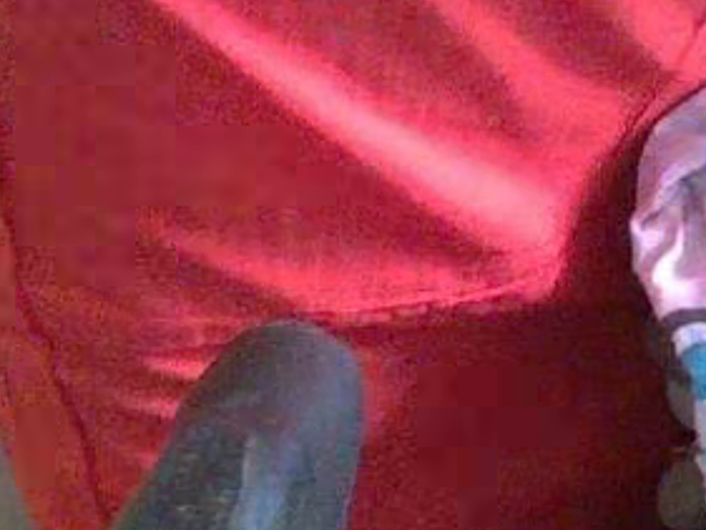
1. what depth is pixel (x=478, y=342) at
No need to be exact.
About 48cm.
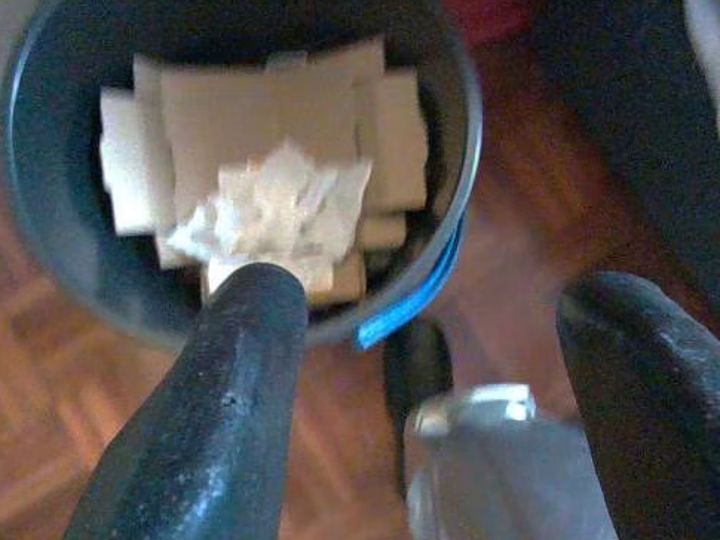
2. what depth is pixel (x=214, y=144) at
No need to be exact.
About 52cm.
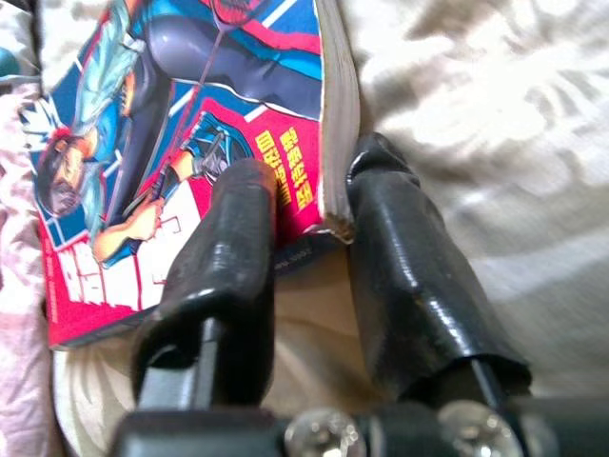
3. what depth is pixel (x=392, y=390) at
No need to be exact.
About 7cm.
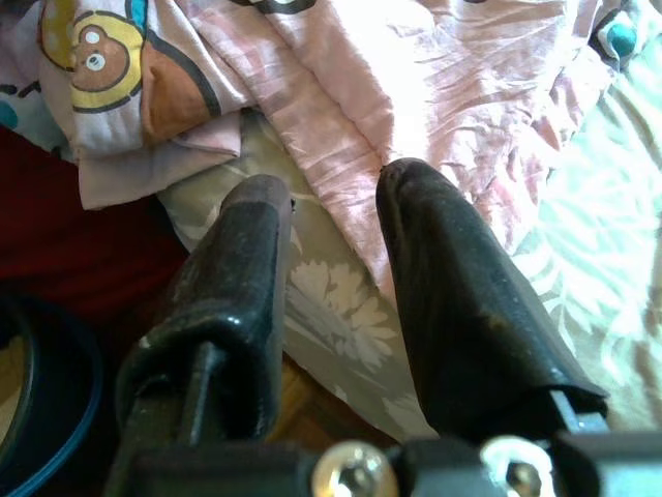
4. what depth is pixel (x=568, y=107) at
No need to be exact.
About 33cm.
